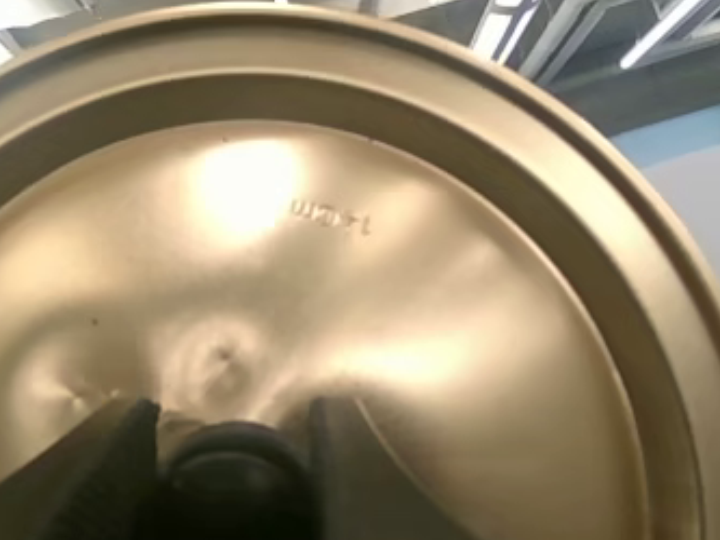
Question: Give me the range from the camera to the spot at pixel [174, 277].
Answer: 14.4 centimeters

Question: The lid @ [269, 206] is how far from the camera?
Answer: 14.7 centimeters

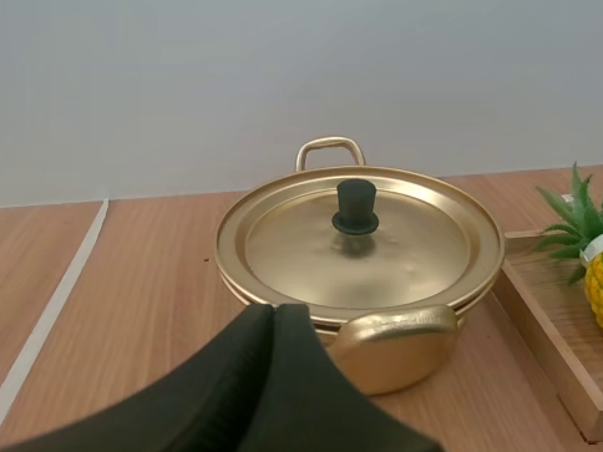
Question: Give me the range from the camera to the pot @ [361, 267].
Answer: 25.8 centimeters

Question: The spot at pixel [542, 32] is how far from the camera?
Answer: 43.4 centimeters

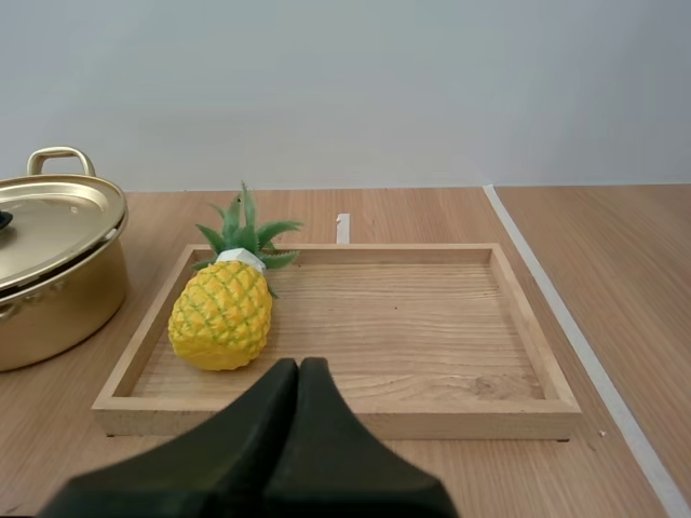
Question: Give me the range from the camera to the spot at pixel [634, 209].
Answer: 43.1 centimeters

Question: The pineapple @ [220, 313] is how far from the camera?
Answer: 22.8 centimeters

